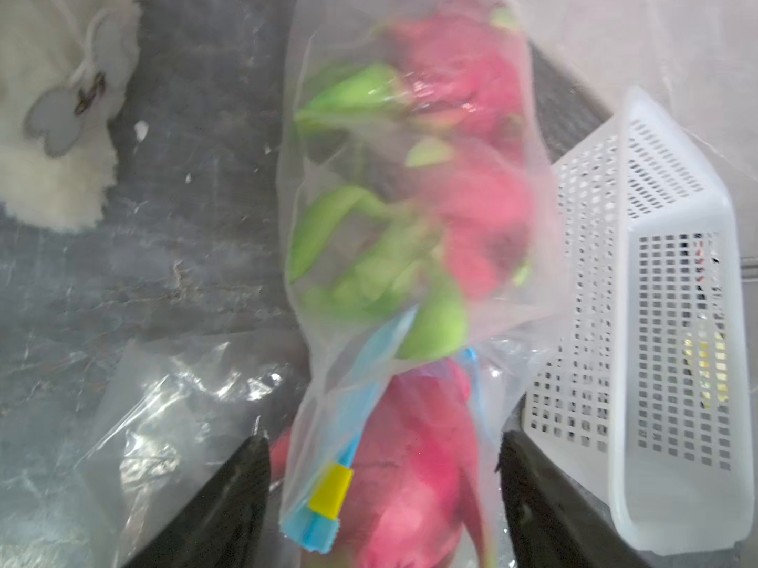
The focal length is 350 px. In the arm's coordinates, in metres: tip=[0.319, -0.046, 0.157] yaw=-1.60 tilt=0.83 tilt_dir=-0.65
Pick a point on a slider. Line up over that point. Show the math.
Slider: at (330, 488)
Spot straight below the gripper: (385, 457)
Offset right in the image: about -0.006 m
Offset up in the image: about -0.013 m
Image right, in the arm's axes = (cos(yaw), sin(yaw)) = (cos(-1.60), sin(-1.60)) = (-0.029, -1.000)
Image up, in the arm's axes = (-sin(yaw), cos(yaw)) = (1.000, -0.029)
Move = offset right * image right + offset up * image up = -0.006 * (-0.029, -1.000) + (-0.013) * (1.000, -0.029) = (-0.013, 0.006) m
New position = tip + move = (0.319, -0.046) + (-0.013, 0.006) = (0.306, -0.040) m
Length of the move = sqrt((-0.013)^2 + 0.006^2) = 0.014 m
Already lined up (within 0.02 m)? 0.014 < 0.02, so yes
